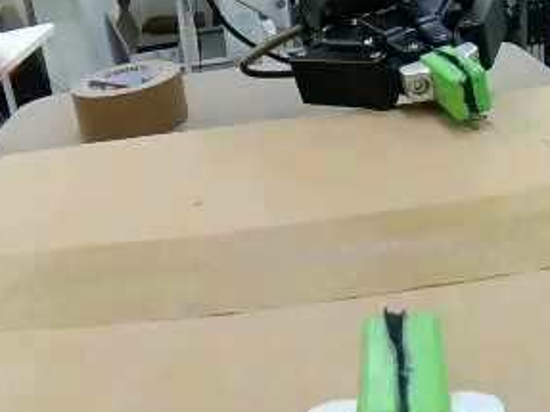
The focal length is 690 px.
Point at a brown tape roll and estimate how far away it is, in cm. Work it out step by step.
Location: (129, 100)
Edge pixels: (75, 108), (185, 92)
Size in the image = √((185 - 75)² + (108 - 92)²) = 111 px
Physical size ≈ 10.4 cm
Distance from the camera = focal length × physical size / size in the image = 690 × 10.4 / 111 = 64.6 cm
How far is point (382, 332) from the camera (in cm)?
14.0
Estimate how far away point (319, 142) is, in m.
0.301
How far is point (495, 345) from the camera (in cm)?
16.3
